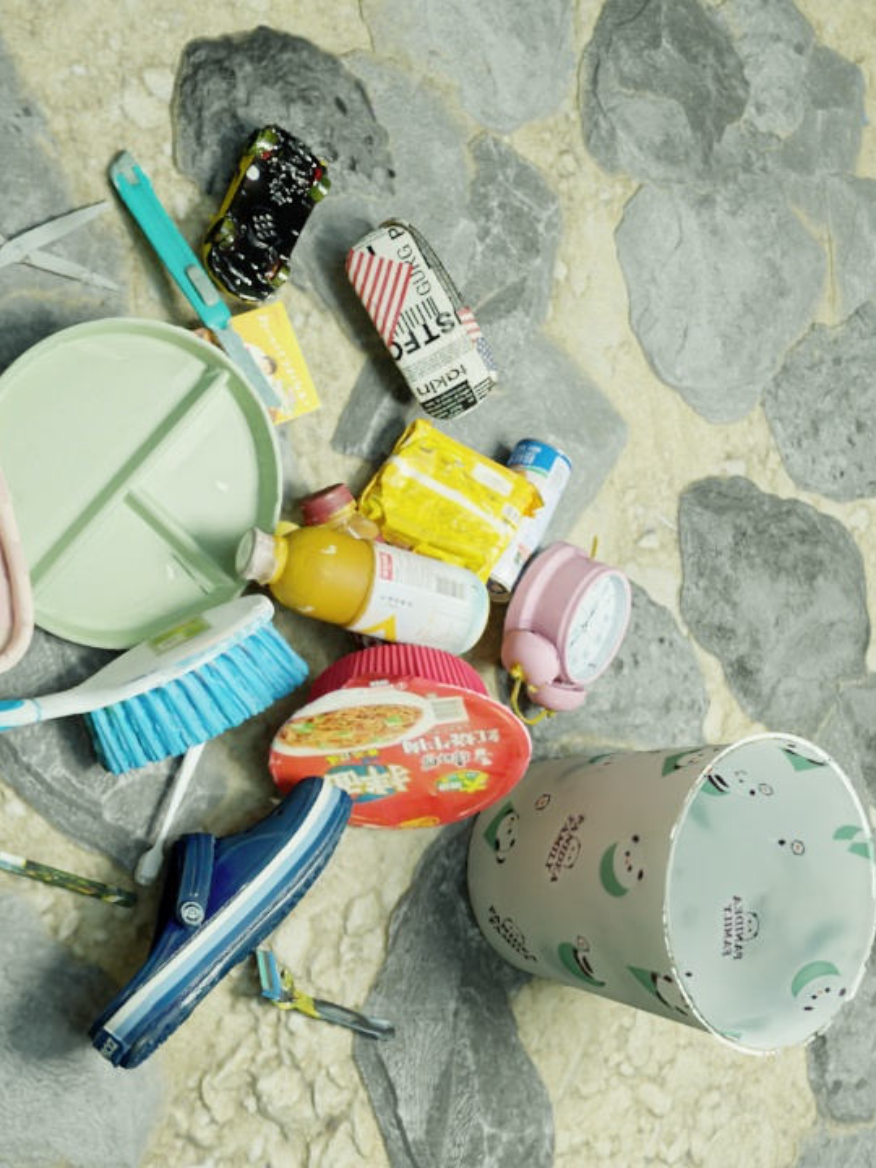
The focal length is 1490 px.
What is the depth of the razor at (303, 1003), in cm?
112.7
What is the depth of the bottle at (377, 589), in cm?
108.2
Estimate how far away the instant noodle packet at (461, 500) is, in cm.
119.0
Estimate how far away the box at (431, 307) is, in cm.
120.4
